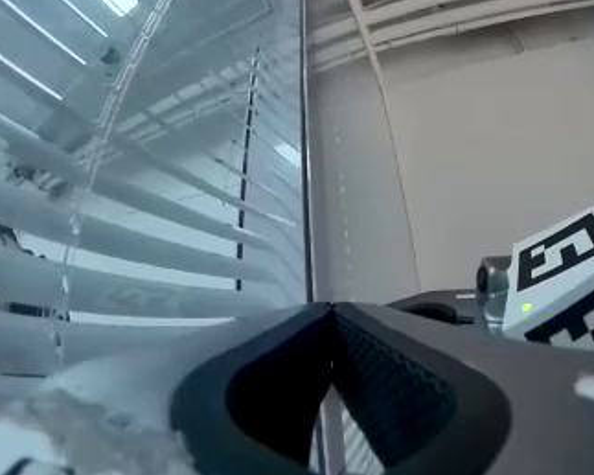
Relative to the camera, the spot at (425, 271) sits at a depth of 55in.
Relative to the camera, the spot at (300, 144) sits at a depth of 10in.
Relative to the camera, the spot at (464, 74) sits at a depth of 58in.
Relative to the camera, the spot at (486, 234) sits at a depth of 51in.
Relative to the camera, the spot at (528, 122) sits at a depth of 50in.
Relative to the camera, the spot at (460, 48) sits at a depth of 60in.
